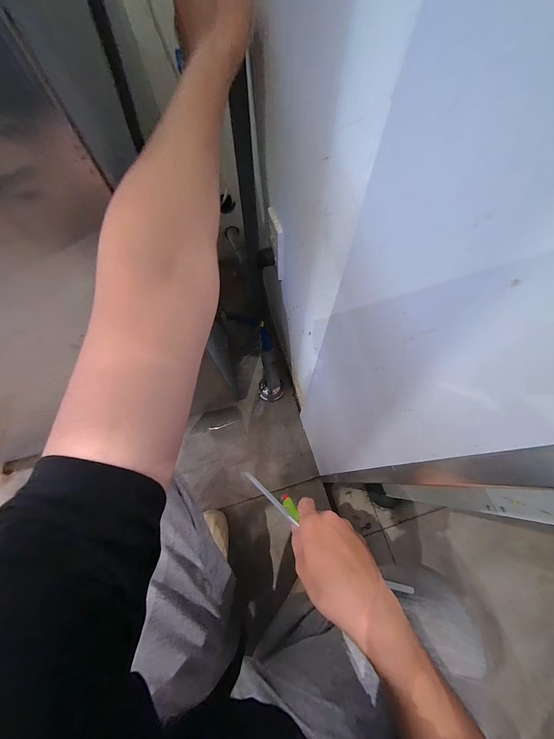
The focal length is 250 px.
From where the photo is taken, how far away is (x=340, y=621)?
0.236 meters

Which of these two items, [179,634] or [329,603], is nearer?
[329,603]

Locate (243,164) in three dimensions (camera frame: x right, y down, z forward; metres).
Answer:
(-0.064, -0.389, 0.482)

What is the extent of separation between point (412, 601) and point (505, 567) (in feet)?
1.908

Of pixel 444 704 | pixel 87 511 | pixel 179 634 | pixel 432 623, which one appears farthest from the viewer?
pixel 179 634

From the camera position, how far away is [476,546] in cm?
65.5

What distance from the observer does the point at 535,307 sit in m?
0.466

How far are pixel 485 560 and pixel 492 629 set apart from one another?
133 millimetres

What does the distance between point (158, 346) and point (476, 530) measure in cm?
90.4

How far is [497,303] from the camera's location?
20.22 inches

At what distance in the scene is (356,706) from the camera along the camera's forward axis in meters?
0.287

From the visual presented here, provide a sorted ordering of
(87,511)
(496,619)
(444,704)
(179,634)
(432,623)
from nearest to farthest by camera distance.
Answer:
1. (87,511)
2. (444,704)
3. (432,623)
4. (179,634)
5. (496,619)

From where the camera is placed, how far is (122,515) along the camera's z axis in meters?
0.146

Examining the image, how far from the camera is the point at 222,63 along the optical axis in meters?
0.267

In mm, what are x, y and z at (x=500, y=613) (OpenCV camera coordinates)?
(526, 574, 597)

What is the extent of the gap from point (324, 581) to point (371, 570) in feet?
0.161

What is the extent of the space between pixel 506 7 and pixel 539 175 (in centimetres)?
25.3

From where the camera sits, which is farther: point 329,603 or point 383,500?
point 383,500

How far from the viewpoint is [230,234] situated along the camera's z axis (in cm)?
87.8

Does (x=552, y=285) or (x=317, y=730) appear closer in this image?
(x=317, y=730)

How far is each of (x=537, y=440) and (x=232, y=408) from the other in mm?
686

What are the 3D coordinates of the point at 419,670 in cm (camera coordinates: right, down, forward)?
(12.3, 26.0, 21.9)

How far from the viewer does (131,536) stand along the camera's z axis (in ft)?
0.496
